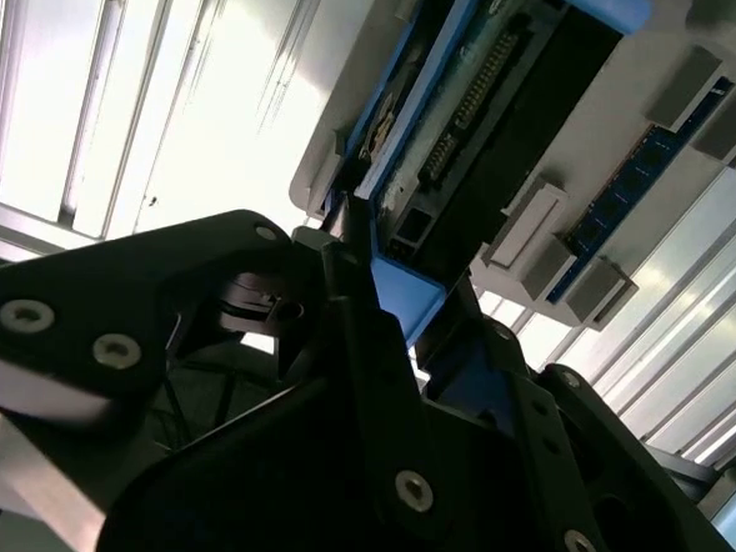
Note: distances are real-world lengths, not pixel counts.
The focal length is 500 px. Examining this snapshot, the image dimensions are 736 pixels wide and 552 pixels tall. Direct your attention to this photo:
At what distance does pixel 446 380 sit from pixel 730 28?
0.10 meters

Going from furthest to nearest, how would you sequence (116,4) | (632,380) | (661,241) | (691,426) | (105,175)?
(691,426), (632,380), (661,241), (105,175), (116,4)

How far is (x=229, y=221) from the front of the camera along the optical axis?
10.3 centimetres

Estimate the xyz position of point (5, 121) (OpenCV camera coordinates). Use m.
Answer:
(-0.187, -0.080, 0.251)

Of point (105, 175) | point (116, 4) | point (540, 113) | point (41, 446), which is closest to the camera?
point (41, 446)

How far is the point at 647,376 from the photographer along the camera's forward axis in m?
0.36

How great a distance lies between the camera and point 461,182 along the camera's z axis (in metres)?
0.11

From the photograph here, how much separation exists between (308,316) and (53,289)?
0.171 ft

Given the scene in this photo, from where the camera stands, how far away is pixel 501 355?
0.358 ft

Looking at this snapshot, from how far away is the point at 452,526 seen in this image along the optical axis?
0.07 meters

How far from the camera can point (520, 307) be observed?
325 millimetres

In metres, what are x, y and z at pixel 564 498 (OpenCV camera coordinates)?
(0.029, 0.033, 0.072)

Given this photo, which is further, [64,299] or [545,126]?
[545,126]

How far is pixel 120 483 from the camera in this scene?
61 mm

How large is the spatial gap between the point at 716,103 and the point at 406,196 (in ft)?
0.65

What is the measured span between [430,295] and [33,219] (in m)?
0.26

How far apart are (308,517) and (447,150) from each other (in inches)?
3.20

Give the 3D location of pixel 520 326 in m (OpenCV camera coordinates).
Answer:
(0.102, 0.034, 0.332)

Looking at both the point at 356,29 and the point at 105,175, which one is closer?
the point at 356,29

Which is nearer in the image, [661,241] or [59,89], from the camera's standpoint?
[59,89]

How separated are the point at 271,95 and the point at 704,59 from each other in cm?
21.1

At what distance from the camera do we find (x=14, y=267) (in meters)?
0.07

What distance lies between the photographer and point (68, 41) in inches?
9.21
